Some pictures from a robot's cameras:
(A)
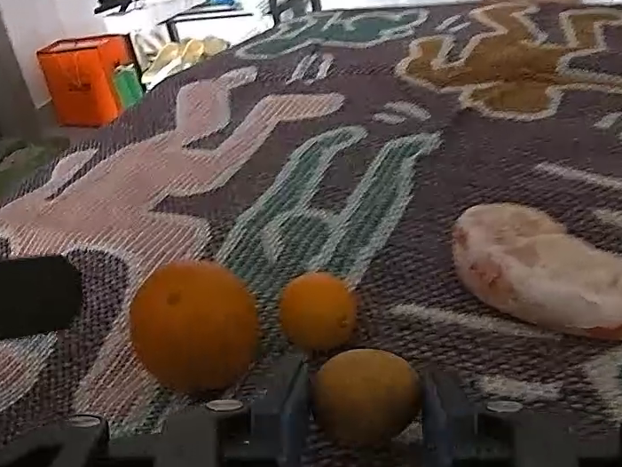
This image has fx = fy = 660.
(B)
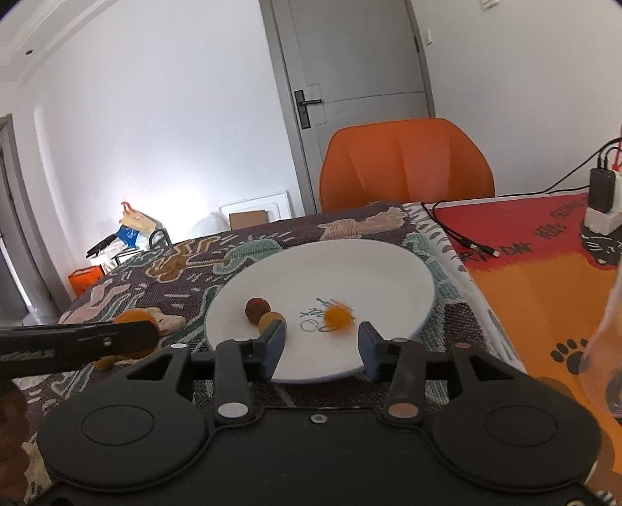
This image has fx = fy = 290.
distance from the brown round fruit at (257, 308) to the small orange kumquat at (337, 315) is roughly 8cm
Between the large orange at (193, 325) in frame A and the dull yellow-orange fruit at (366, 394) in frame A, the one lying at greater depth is the large orange.
